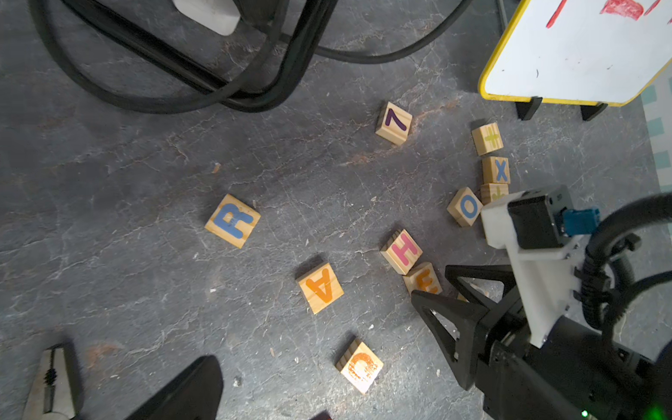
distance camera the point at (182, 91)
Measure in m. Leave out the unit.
0.238

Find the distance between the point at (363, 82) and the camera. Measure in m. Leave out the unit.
0.295

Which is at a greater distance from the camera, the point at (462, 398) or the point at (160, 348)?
point at (462, 398)

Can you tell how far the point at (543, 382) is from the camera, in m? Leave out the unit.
0.076

